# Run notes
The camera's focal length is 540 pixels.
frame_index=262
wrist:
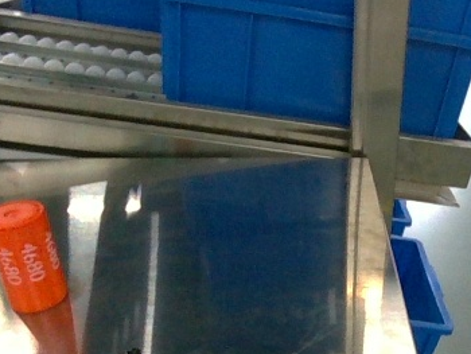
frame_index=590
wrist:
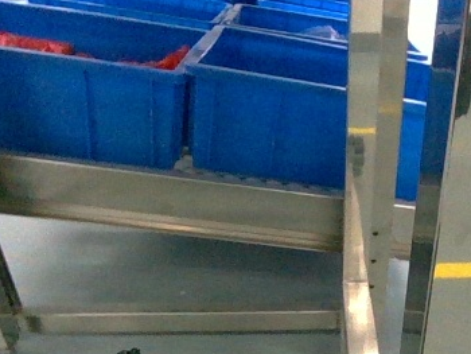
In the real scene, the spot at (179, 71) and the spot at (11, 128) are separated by 0.29 m, point to point.
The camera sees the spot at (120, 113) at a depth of 0.89 m.
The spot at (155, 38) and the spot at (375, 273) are 0.68 m apart.
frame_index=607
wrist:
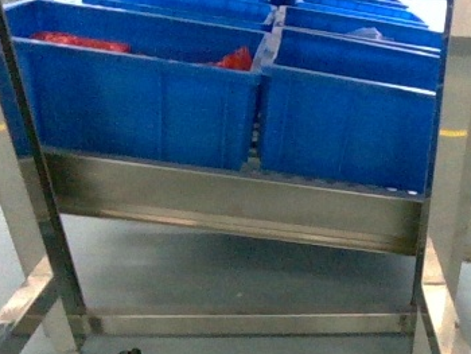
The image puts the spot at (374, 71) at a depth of 1.15 m.
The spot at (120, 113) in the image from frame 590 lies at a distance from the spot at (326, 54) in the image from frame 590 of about 0.48 m.
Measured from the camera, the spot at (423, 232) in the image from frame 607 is 0.73 m away.
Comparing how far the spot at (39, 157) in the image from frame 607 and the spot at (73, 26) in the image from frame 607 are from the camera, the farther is the spot at (73, 26) in the image from frame 607.
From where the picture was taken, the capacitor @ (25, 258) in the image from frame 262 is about 0.44 m away.
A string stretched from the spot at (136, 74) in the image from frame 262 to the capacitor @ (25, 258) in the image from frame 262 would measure 0.65 m.
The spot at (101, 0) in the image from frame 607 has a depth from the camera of 1.34 m.
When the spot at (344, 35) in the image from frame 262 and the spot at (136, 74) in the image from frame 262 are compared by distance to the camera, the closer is the spot at (344, 35) in the image from frame 262.
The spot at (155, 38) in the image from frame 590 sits 1.16 m from the camera.
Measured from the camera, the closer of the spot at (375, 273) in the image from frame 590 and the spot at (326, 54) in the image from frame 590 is the spot at (375, 273) in the image from frame 590.
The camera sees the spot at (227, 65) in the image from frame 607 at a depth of 1.08 m.
